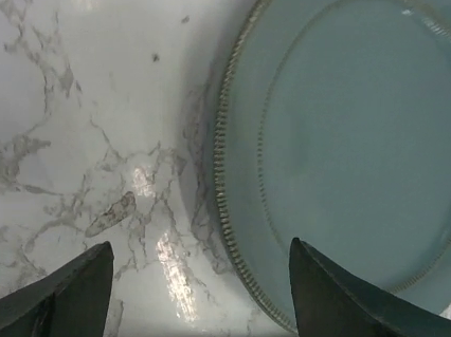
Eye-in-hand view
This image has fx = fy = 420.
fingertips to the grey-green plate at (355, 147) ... 5 inches
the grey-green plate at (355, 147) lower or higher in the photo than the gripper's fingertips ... higher
